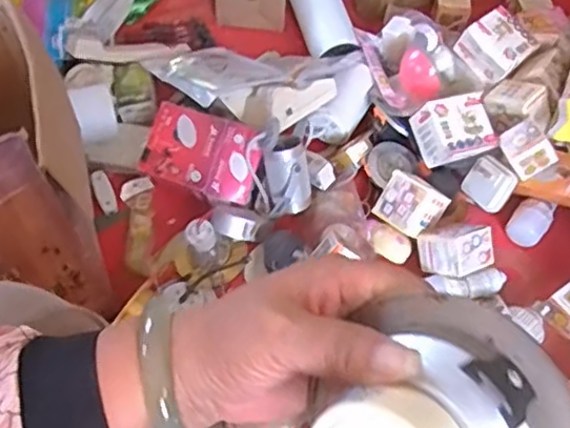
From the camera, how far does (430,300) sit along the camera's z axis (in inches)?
10.55

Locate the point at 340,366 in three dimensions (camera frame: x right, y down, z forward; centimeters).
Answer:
(2.1, 5.7, 25.2)

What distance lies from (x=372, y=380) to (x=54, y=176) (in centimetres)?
43.0

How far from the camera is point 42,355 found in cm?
29.9

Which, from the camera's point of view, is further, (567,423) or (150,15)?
(150,15)

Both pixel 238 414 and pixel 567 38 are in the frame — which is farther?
pixel 567 38

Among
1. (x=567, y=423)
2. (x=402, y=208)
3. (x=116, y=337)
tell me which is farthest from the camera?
(x=402, y=208)

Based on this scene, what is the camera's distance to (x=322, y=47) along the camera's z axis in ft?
3.416

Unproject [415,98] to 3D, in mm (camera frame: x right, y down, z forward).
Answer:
(182, -160, 953)

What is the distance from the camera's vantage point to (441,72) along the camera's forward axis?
961 mm

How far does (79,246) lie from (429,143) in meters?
0.471

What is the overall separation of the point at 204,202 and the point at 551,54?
1.749 feet

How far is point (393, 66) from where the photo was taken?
1011 mm

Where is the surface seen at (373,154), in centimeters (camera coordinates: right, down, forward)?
(12.4, -8.3, 95.5)

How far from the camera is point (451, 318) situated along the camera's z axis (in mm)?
263

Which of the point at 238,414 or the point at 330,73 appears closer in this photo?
the point at 238,414

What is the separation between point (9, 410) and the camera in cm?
28.2

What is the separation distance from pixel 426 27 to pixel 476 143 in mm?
243

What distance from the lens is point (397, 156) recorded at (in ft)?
3.155

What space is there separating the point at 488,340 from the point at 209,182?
68.7cm

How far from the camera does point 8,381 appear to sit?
0.287m

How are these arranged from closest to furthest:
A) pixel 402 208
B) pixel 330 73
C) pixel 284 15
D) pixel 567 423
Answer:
pixel 567 423 < pixel 402 208 < pixel 330 73 < pixel 284 15

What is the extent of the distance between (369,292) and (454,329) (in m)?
0.039
